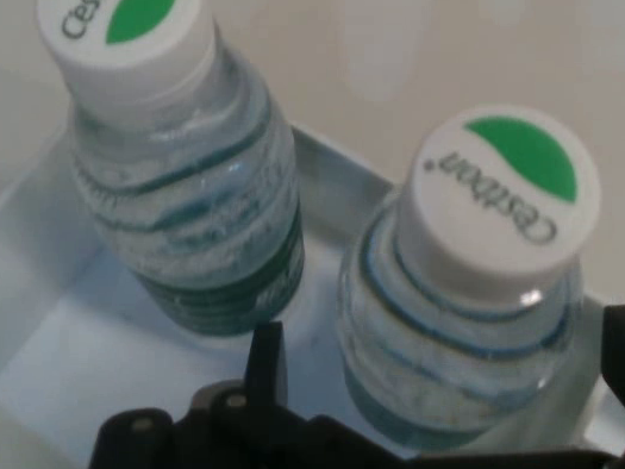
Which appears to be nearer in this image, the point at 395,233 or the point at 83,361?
the point at 395,233

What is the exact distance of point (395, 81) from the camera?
1.178 ft

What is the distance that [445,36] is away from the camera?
36.8 cm

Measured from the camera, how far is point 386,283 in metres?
0.150

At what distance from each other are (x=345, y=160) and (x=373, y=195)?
2.1cm

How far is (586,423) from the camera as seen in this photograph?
0.219m

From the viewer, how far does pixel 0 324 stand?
0.288 m

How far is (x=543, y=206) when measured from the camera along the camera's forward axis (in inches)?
4.74

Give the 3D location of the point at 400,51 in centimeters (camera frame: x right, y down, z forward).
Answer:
(4.5, -9.3, 36.6)

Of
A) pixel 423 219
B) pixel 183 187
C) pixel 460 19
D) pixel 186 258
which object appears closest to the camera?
pixel 423 219

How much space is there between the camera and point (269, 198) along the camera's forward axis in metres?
0.196

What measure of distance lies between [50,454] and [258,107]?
19.0 centimetres

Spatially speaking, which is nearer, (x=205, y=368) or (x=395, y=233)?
(x=395, y=233)

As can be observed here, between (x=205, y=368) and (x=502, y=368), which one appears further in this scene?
(x=205, y=368)

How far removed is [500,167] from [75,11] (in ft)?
0.276

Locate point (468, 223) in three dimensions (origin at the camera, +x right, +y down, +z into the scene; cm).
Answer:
(2.6, -0.2, 12.1)

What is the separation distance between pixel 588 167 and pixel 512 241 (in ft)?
0.062

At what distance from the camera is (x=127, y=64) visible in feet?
0.444

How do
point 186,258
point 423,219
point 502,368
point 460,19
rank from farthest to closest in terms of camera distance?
point 460,19 > point 186,258 > point 502,368 > point 423,219

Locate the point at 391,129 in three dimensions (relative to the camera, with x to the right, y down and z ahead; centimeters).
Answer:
(3.8, -5.1, 34.9)

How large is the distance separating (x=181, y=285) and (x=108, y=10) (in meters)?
0.097

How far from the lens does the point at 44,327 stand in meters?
0.314

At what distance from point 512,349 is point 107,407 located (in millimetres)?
202
